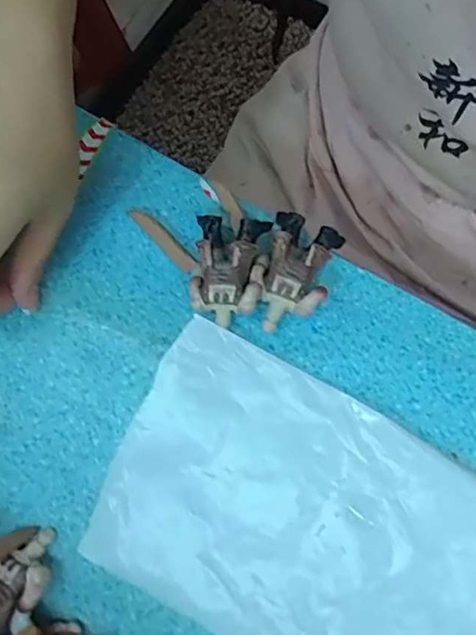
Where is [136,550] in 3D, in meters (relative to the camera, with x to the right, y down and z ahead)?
(-0.047, 0.104, 0.265)

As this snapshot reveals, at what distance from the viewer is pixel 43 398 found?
27.9 centimetres

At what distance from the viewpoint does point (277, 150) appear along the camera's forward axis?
16.60 inches

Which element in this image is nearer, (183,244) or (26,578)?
(26,578)

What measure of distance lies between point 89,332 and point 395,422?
157mm

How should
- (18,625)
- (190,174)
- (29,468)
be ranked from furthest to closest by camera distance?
1. (190,174)
2. (29,468)
3. (18,625)

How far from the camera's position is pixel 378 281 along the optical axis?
0.951ft

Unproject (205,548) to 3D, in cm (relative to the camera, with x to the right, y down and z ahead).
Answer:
(-1.5, 10.4, 26.7)

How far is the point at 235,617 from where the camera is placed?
0.863 ft

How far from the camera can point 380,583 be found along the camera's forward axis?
268 mm

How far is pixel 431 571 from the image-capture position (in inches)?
10.53

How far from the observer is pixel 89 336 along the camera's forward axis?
0.28m

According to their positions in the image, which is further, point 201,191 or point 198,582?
point 201,191

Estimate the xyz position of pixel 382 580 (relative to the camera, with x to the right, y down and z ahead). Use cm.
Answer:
(6.5, 11.8, 26.9)

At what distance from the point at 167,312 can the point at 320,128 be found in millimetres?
206

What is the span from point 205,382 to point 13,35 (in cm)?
18.0

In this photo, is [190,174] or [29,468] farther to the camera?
[190,174]

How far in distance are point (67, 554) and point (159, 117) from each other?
91.9cm

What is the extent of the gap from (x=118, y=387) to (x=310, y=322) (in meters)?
0.10

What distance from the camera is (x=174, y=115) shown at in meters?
1.04

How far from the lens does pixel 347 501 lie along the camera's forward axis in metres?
0.27

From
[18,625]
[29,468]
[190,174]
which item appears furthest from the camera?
[190,174]

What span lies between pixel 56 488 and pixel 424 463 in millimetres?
174
